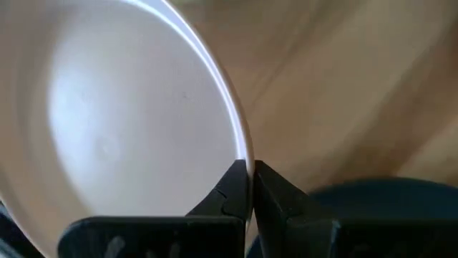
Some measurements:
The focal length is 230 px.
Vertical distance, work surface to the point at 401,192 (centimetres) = 2
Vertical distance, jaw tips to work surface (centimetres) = 7
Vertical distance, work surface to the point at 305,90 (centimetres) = 0
